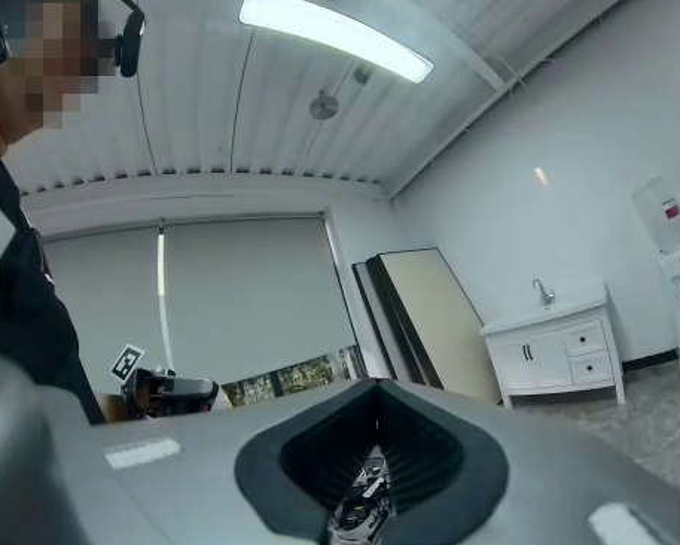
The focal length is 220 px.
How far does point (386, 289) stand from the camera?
2.192 metres

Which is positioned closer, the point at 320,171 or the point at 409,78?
the point at 409,78

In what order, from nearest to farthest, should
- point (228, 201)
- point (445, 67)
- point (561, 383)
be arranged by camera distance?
point (561, 383), point (445, 67), point (228, 201)

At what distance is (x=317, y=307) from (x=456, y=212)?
1918 millimetres

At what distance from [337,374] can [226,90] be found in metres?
2.830

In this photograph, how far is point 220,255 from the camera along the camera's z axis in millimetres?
2214

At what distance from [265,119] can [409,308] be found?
2.123m

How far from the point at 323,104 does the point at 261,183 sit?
49.28 inches

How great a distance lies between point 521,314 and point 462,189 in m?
1.514

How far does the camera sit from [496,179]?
1.820 metres

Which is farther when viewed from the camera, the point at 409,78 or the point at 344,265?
the point at 344,265

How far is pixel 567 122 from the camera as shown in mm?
1079

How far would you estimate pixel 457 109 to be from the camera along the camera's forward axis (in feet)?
6.060

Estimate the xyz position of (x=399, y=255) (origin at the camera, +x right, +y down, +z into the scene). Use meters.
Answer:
(0.631, -0.185, 2.332)

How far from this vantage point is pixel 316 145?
215.4 cm

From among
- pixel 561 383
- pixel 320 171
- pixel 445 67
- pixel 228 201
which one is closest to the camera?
pixel 561 383

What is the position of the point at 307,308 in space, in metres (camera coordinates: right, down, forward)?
(-0.348, 0.382, 2.375)

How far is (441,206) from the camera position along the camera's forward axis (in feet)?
8.245

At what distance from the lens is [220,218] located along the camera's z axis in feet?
7.630

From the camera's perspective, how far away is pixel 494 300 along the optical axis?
2.014 meters

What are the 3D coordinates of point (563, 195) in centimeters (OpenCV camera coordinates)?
(186.2, -66.6, 127.2)

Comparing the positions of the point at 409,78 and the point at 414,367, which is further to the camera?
the point at 414,367

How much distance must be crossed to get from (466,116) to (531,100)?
685mm
